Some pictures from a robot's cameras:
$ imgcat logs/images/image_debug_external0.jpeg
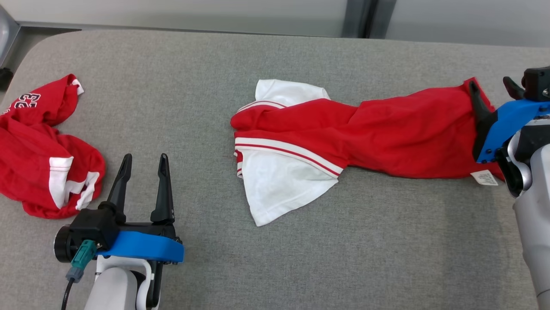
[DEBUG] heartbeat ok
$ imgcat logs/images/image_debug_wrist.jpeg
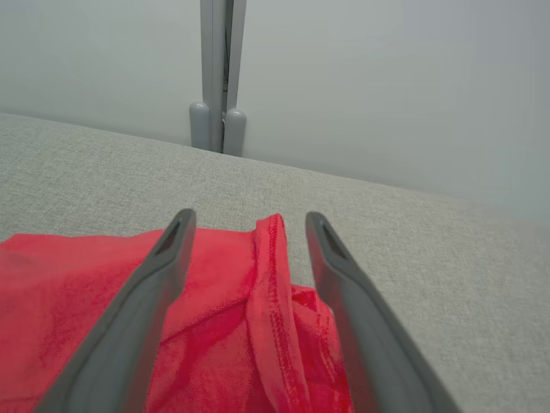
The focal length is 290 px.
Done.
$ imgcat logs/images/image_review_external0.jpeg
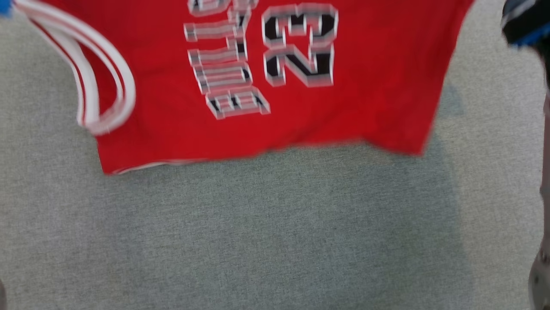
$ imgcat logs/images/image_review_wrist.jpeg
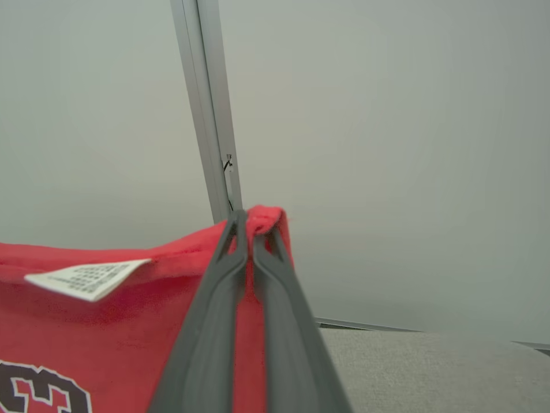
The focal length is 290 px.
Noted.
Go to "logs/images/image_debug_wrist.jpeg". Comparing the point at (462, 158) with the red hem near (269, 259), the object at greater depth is the point at (462, 158).
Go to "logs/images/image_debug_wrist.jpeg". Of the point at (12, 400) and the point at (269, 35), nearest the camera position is the point at (12, 400).
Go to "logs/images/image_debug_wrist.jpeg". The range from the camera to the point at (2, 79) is 20 inches.
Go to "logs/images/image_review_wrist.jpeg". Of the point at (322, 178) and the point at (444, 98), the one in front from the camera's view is the point at (444, 98).
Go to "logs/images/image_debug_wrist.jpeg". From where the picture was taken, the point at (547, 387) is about 7 inches away.
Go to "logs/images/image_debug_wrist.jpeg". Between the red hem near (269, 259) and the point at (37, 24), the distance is 23 inches.
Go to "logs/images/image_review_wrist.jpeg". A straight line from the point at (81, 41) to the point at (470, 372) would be 27 inches long.
